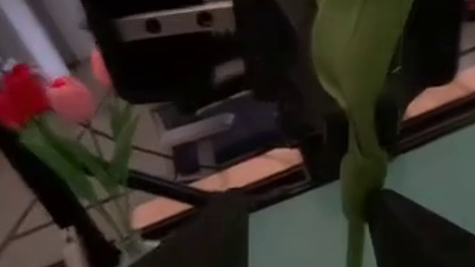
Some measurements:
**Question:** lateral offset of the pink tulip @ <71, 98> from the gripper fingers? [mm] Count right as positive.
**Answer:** -185

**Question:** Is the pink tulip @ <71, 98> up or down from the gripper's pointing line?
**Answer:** down

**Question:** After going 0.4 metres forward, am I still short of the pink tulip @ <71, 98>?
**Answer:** No.

